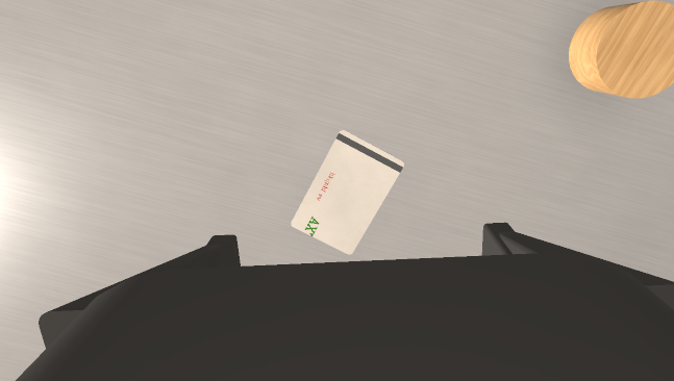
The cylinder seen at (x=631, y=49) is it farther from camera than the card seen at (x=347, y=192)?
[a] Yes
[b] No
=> b
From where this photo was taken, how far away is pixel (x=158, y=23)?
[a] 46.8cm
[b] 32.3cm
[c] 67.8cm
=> b
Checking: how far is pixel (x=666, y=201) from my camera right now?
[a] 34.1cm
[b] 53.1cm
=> a
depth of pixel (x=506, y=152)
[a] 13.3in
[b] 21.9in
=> a
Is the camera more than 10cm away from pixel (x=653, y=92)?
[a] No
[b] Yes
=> b
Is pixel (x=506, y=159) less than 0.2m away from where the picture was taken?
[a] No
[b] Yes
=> a
